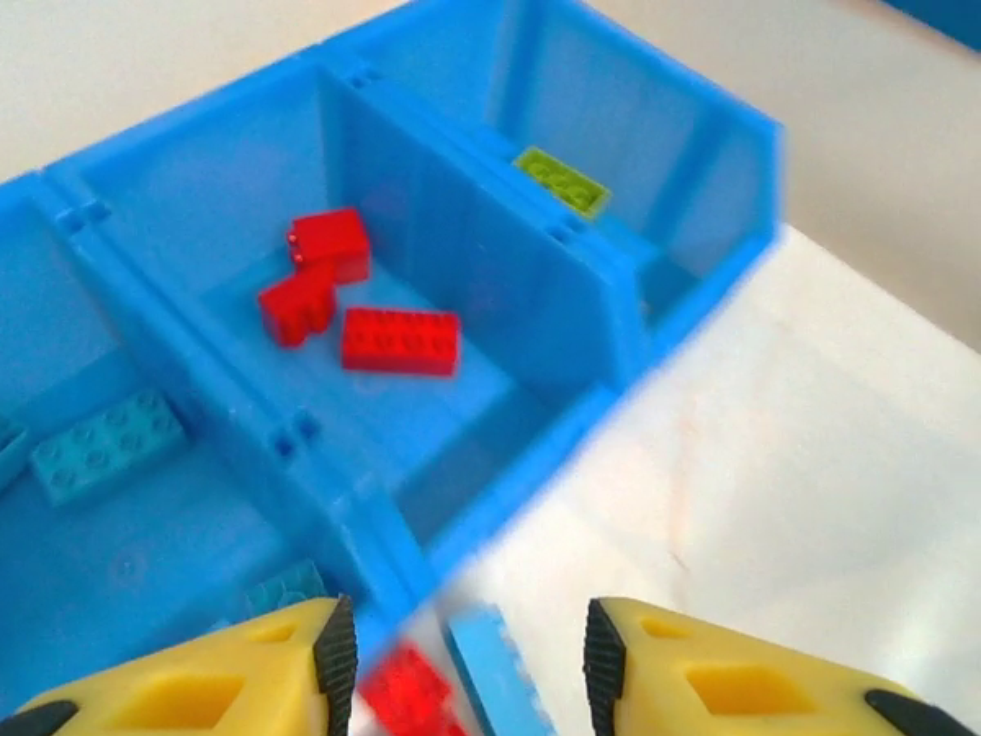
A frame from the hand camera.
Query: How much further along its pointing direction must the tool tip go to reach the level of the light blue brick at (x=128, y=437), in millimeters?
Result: 199
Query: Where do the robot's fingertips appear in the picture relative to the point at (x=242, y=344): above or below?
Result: Below.
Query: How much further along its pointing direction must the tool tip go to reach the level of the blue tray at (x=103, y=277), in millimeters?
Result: 174
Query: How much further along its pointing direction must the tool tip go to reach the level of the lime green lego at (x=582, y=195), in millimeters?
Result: 378
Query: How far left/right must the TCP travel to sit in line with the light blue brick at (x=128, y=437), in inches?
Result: 6.4 to the left
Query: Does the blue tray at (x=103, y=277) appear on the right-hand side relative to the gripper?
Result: No.
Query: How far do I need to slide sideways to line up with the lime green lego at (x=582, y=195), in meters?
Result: 0.079 to the right
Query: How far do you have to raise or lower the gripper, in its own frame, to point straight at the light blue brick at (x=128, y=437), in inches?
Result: 3.2 down
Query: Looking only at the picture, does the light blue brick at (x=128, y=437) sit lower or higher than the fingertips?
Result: Higher.
